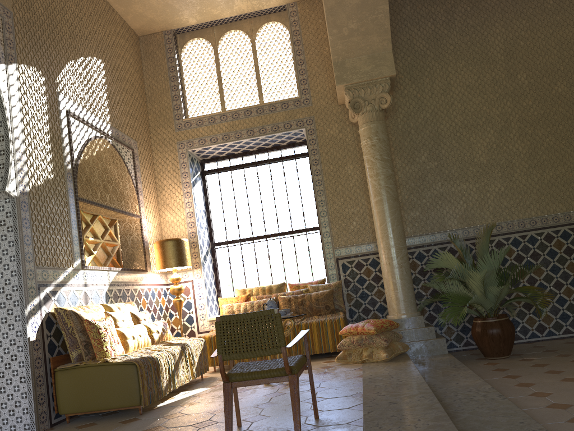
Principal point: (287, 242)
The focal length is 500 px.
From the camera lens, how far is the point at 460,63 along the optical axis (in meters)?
10.9

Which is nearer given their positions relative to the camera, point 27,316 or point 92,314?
point 27,316

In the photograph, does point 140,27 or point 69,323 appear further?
point 140,27

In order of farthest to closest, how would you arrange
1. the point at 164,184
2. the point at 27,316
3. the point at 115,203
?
1. the point at 164,184
2. the point at 115,203
3. the point at 27,316

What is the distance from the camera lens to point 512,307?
969 centimetres

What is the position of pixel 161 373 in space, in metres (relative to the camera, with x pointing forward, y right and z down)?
(7.17, -1.82, 1.88)

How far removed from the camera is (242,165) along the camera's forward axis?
12410 mm

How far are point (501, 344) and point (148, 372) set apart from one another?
19.8 feet

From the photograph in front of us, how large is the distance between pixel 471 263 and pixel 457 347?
2.01 meters

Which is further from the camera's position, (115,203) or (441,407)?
(115,203)

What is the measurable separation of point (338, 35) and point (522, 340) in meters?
7.23

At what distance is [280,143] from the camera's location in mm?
12188

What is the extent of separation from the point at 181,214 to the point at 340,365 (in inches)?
210

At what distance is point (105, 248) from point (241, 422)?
528cm

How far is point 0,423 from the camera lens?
252 inches

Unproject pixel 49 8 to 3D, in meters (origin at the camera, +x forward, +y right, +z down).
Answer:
(8.24, -3.94, -3.89)

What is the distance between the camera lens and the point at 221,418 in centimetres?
576

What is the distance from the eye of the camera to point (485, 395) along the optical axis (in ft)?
19.2

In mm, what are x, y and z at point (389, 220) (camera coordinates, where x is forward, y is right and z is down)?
(9914, 2043, -459)

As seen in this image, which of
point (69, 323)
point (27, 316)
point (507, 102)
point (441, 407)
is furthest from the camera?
point (507, 102)

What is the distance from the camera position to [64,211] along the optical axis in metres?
7.76

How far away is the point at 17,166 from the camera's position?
6795mm

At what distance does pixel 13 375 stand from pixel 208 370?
358 centimetres
